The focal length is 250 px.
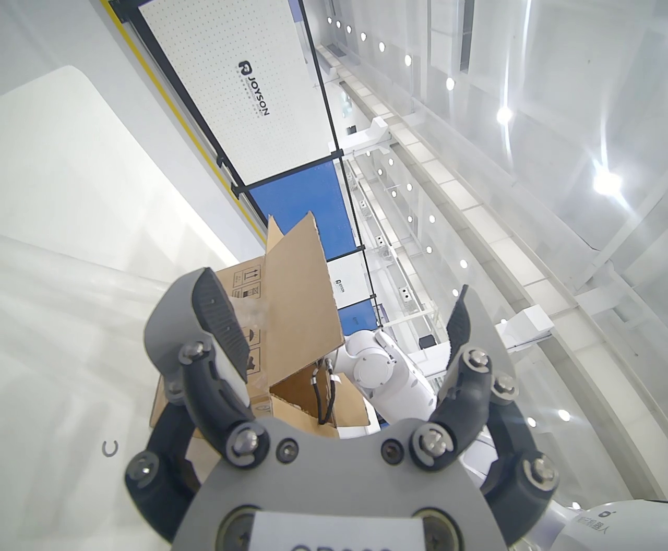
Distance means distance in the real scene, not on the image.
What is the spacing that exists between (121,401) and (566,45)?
534.3 centimetres

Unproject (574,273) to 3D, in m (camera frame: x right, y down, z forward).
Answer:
(4.103, -0.044, 4.158)

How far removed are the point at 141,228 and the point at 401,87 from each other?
8.310 metres

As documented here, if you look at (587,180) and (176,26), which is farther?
(587,180)

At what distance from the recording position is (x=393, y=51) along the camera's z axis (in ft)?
20.340

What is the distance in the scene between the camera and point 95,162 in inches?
13.02

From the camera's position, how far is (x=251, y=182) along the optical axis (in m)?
2.512

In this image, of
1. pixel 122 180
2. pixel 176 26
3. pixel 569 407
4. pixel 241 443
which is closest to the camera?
pixel 241 443

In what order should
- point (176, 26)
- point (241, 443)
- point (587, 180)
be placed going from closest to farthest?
point (241, 443) → point (176, 26) → point (587, 180)

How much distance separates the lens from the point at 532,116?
3930 mm

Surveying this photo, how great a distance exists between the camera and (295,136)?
2.272 metres

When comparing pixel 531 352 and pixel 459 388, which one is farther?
pixel 531 352

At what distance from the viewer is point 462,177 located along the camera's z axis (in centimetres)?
584.3

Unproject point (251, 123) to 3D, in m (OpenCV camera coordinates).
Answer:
(-0.765, -1.314, 2.097)

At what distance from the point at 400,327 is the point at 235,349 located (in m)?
7.066

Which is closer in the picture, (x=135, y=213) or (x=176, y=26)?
(x=135, y=213)

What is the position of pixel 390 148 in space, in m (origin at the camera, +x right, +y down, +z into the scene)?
(1.469, -3.726, 7.248)

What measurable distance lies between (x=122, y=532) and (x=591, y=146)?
535.3 cm

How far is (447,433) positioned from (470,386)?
0.019m

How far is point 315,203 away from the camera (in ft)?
9.421

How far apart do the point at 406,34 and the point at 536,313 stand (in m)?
6.630

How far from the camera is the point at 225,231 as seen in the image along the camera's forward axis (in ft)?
6.792

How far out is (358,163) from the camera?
813.4cm
